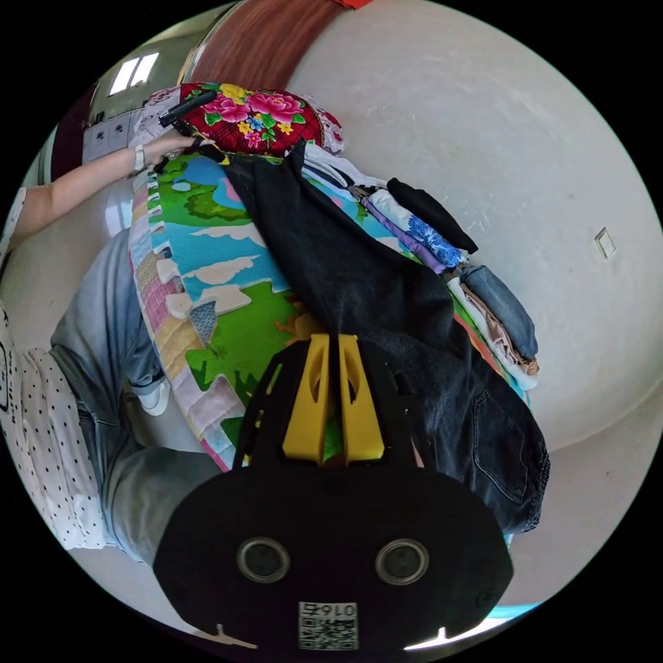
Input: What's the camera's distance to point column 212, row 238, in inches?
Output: 11.8 inches
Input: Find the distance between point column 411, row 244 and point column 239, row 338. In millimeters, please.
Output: 744 millimeters
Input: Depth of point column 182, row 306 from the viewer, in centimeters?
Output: 21.9 centimeters
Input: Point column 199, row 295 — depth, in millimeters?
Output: 238 millimeters
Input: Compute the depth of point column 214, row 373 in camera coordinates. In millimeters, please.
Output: 203 millimeters
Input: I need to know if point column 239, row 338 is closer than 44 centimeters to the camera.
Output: yes
